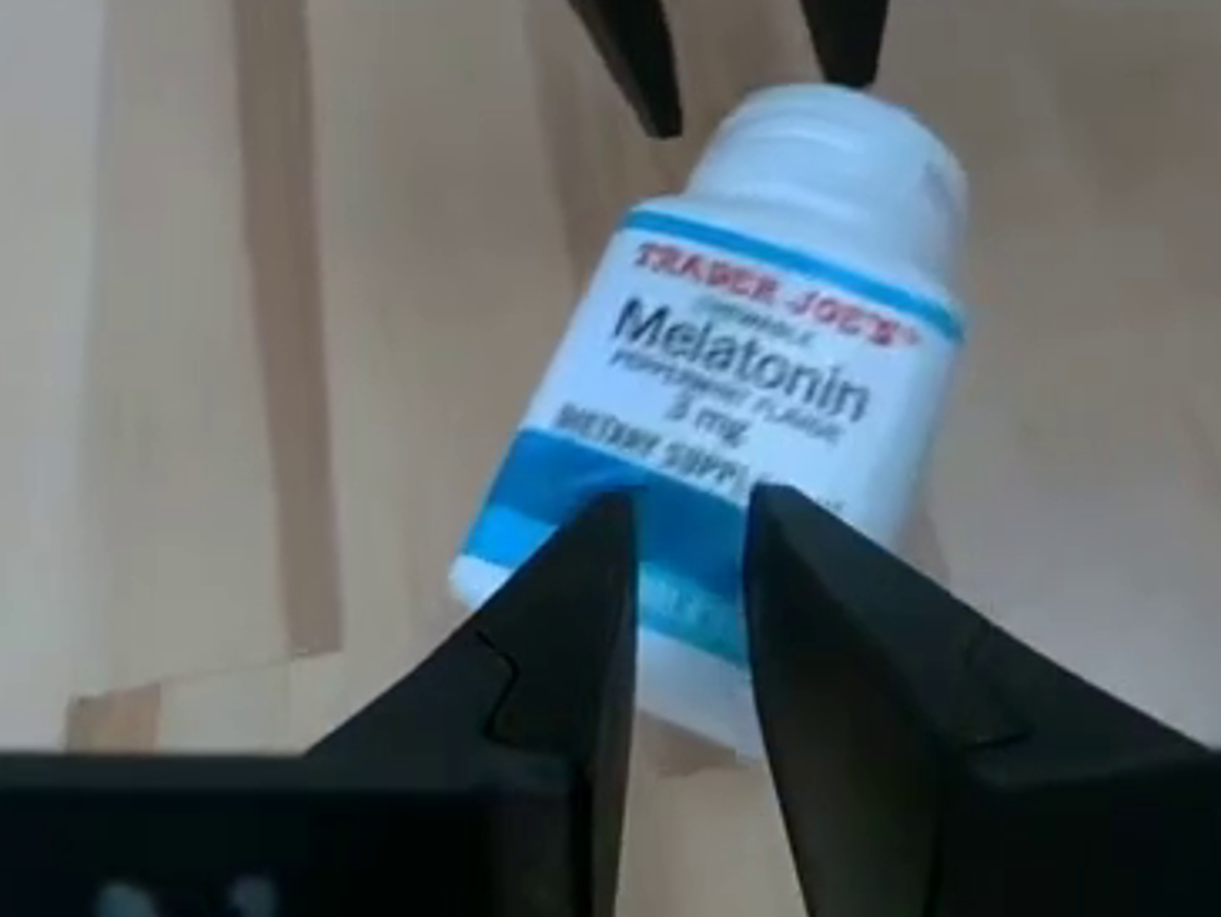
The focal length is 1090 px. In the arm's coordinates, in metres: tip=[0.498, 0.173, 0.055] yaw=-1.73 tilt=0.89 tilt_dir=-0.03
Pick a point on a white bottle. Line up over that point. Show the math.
White bottle: at (764, 329)
Spot straight below the gripper: (711, 574)
Error right in the picture ≈ 0.008 m
Error up in the picture ≈ 0.031 m
Picture right, in the arm's axes = (cos(yaw), sin(yaw)) = (cos(-1.73), sin(-1.73)) = (-0.159, -0.987)
Picture up, in the arm's axes = (-sin(yaw), cos(yaw)) = (0.987, -0.159)
Move = error right × picture right + error up × picture up = 0.008 × (-0.159, -0.987) + 0.031 × (0.987, -0.159) = (0.029, -0.013) m
Goal = tip + move = (0.498, 0.173) + (0.029, -0.013) = (0.527, 0.160) m
Length of the move = √(0.029² + (-0.013)²) = 0.032 m
Lined up to begin with (within 0.02 m)? 0.032 ≥ 0.02, so no
